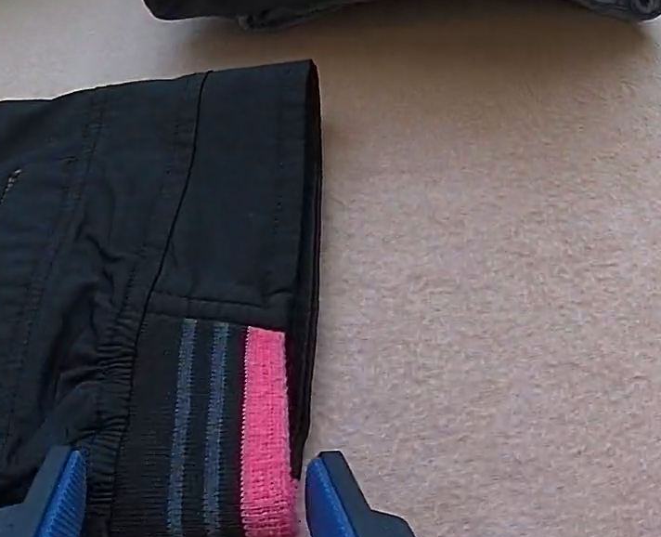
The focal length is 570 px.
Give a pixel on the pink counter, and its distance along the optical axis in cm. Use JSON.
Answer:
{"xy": [602, 333], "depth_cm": 16.4}

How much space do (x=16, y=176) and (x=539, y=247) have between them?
189 millimetres

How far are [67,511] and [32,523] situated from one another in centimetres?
1.3

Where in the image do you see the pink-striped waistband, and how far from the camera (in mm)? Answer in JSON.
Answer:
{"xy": [259, 464], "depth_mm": 116}

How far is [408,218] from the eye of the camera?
0.190 m

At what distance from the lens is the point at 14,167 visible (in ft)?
0.636

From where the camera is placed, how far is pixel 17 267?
16.1 cm

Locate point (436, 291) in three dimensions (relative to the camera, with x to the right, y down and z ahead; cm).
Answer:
(3.3, 0.6, 17.4)

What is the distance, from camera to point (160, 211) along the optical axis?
0.171 meters

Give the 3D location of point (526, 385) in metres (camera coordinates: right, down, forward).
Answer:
(0.058, 0.032, 0.156)

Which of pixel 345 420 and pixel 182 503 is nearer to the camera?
pixel 182 503

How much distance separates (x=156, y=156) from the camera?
18.6 centimetres

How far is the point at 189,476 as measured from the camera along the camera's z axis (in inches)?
4.49

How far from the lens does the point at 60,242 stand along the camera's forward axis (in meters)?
0.166

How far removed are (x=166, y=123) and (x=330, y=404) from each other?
0.378ft

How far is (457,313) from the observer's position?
0.556 ft

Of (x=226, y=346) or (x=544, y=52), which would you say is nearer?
(x=226, y=346)

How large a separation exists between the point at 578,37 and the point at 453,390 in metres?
0.200

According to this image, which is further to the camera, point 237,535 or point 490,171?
point 490,171
